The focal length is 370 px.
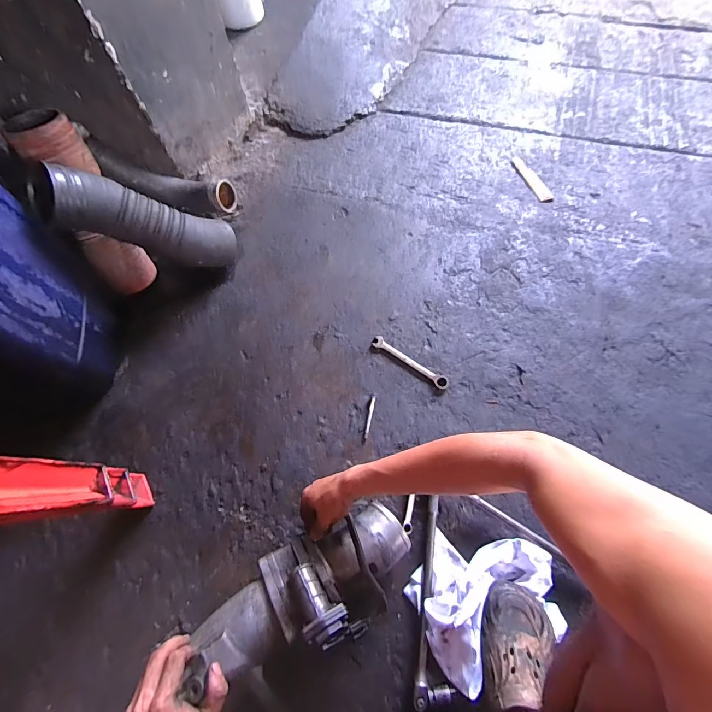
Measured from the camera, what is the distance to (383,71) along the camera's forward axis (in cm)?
116.1

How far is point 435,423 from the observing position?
2.311ft

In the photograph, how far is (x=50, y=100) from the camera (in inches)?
28.73

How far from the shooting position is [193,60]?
2.570 feet

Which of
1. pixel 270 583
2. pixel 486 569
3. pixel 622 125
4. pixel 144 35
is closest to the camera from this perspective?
pixel 270 583

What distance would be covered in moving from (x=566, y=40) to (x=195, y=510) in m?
1.783

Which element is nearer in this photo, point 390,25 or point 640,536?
point 640,536

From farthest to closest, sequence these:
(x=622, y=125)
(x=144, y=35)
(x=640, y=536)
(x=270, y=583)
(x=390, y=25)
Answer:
1. (x=390, y=25)
2. (x=622, y=125)
3. (x=144, y=35)
4. (x=270, y=583)
5. (x=640, y=536)

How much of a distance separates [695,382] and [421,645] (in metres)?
0.674

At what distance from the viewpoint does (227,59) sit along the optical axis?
86.0cm

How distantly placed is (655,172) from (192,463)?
1.284m

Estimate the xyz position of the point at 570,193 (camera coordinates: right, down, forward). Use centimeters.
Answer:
(52.4, -39.7, 91.4)

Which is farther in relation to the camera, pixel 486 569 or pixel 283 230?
pixel 283 230

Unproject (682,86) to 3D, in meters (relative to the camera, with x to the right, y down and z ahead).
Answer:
(0.982, -0.813, 1.125)

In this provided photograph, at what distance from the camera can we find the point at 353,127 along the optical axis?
1052 mm

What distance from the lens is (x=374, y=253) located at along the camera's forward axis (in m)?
0.858

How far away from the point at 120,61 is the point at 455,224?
71.0 cm

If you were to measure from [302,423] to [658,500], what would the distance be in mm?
544

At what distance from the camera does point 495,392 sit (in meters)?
0.722

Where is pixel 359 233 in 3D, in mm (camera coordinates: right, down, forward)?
(8, -289, 879)

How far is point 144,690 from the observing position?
0.403 m

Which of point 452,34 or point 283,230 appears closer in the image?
point 283,230

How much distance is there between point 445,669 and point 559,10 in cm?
203.0
